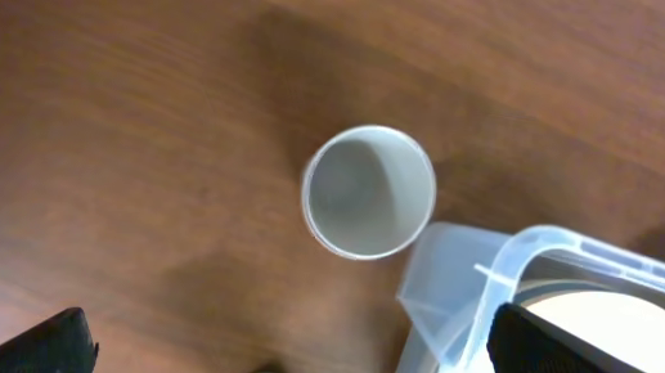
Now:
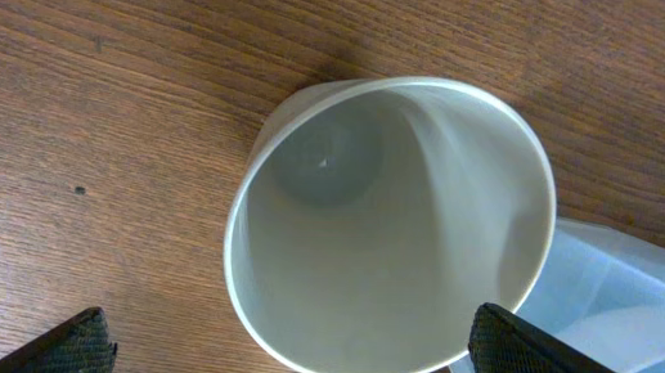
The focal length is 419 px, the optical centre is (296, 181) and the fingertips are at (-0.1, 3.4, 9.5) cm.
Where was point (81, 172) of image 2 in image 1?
[205, 182]
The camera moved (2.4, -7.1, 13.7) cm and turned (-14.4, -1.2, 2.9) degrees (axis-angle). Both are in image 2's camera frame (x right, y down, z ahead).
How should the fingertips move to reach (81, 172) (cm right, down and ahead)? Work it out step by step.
Same point in image 1: (205, 182)
Lens distortion: small
Corrected for the turn = (205, 182) rotated by (14.4, 1.2, -2.9) degrees = (209, 79)
Shift in x = 209 - 81 = 128 px
Pixels from centre = 209 - 296 = -87 px
Depth = (focal length * move right - pixels from centre * move ahead) / shift = (419 * 2.4 - (-87) * 13.7) / 128 = (1005.6 - (-1191.9)) / 128 = 2197.5 / 128 = 17.2 cm
Right of the camera = (x - centre x) * depth / focal length = (81 - 296) * 17.2 / 419 = -8.8 cm
Down from the camera = (y - centre y) * depth / focal length = (172 - 181) * 17.2 / 419 = -0.4 cm
From the fingertips = (right, down, depth) - fingertips = (-8.8, -0.4, 17.2) - (-0.1, 3.4, 9.5) = (-8.7, -3.8, 7.7) cm
Between the fingers? no
